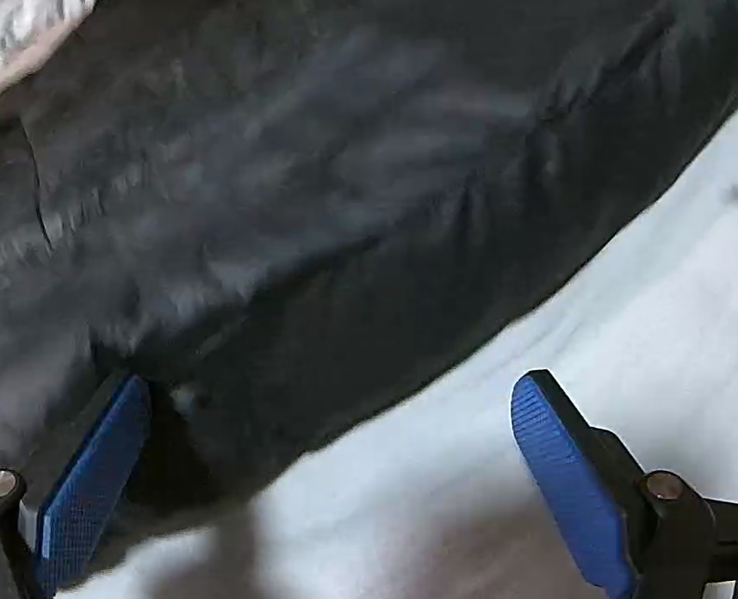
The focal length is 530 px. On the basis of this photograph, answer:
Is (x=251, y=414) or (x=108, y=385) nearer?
(x=108, y=385)

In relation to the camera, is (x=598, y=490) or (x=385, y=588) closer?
(x=598, y=490)

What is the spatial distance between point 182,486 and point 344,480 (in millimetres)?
42

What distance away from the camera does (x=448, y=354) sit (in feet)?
0.464

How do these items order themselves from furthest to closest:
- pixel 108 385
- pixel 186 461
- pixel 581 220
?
pixel 581 220 → pixel 186 461 → pixel 108 385

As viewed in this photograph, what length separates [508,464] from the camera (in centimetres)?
12.6

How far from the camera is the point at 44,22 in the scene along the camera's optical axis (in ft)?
1.839

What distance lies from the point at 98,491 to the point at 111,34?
0.444m

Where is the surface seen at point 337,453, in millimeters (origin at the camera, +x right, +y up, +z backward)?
(-8, -42, -138)

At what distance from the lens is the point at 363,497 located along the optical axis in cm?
13.0

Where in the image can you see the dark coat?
[332, 134]

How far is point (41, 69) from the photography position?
15.81 inches

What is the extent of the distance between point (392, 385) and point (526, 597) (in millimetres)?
65

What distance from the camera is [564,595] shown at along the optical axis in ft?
0.340

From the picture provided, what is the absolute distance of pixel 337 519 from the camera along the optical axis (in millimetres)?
127

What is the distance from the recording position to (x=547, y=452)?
0.314 feet

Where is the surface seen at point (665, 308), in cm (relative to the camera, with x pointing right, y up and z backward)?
(8.5, -0.5, -13.5)

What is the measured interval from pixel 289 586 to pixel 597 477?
0.265 feet
